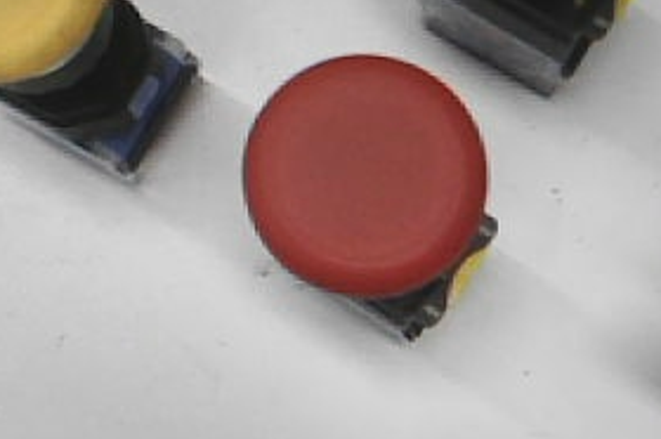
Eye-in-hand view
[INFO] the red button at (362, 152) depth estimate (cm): 18
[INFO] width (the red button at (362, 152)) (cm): 4
